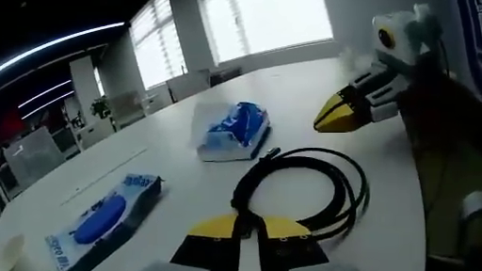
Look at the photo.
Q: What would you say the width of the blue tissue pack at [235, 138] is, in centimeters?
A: 8.2 cm
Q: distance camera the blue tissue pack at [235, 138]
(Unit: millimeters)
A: 302 mm
